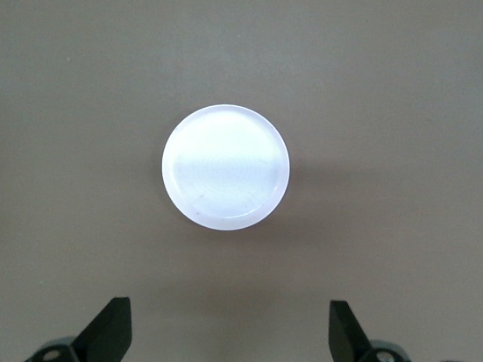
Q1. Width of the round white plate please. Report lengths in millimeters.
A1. 184 mm

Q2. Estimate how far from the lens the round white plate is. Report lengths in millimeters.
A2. 501 mm

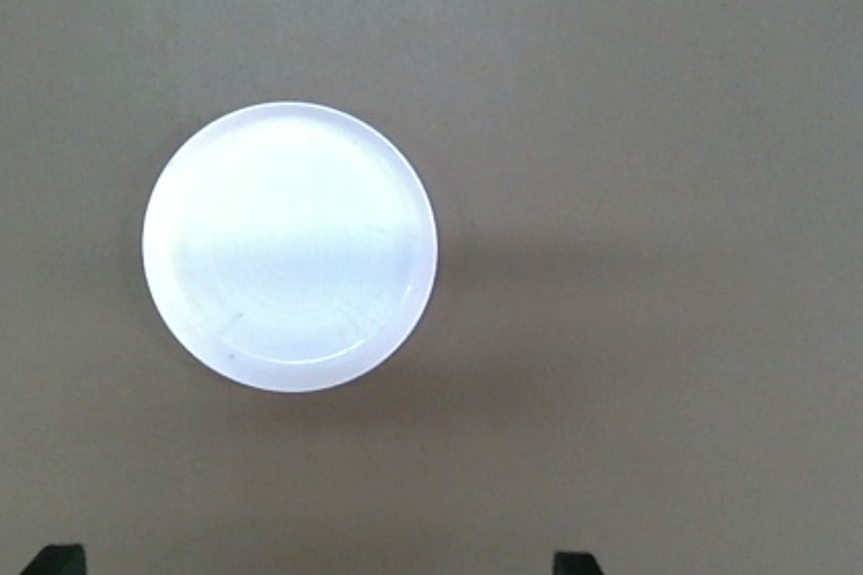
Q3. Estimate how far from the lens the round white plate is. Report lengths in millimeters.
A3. 512 mm

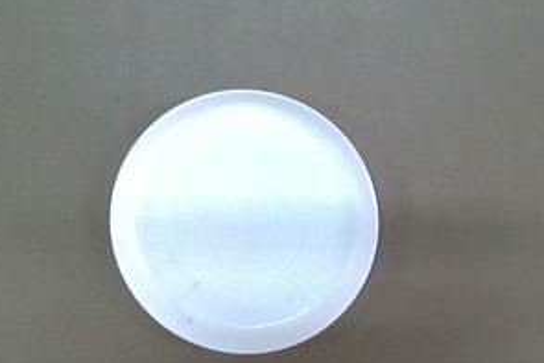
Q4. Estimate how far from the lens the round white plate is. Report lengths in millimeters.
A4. 502 mm

